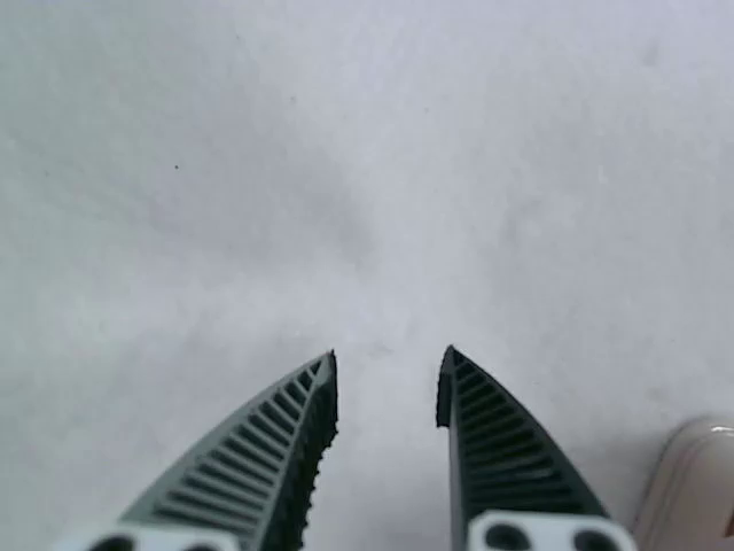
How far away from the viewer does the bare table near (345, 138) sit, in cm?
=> 14.2 cm
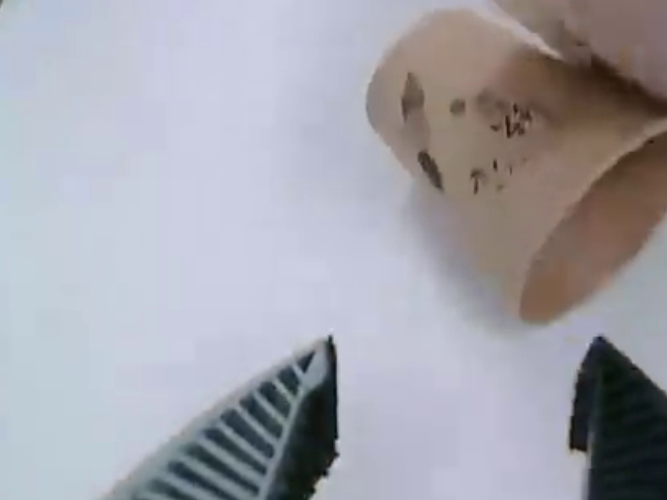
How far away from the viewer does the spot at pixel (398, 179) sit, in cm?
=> 27.5 cm
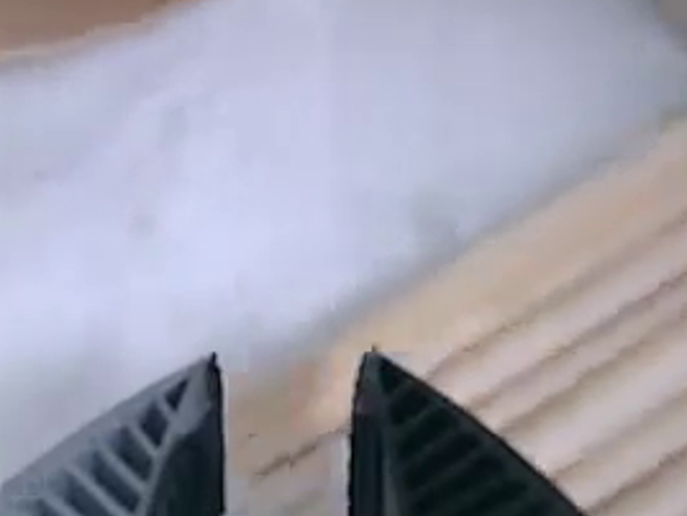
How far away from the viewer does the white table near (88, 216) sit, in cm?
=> 13.6 cm
